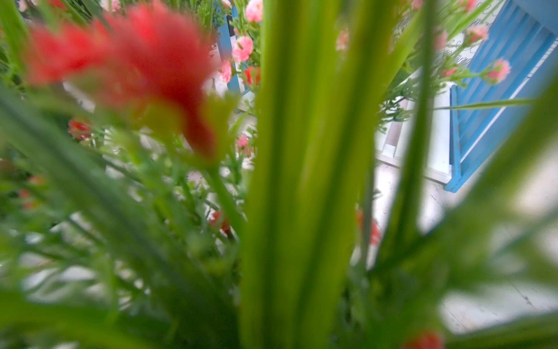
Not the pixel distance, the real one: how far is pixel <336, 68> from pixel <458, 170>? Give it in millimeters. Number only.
228

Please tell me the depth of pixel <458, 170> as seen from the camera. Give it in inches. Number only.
7.8

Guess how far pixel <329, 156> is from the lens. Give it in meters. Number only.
0.049

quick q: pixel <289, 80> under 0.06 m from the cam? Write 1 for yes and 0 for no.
1

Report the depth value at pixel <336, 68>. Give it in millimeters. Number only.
46

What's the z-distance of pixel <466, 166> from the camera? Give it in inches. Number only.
7.5

